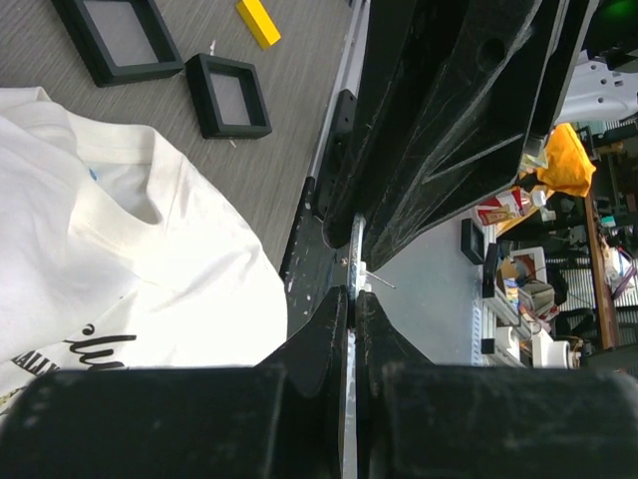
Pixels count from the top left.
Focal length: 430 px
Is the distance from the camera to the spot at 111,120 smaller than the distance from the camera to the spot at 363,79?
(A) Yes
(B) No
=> B
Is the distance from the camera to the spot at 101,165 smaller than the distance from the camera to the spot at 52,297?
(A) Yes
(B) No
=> B
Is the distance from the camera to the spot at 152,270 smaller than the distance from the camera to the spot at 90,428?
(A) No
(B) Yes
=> A
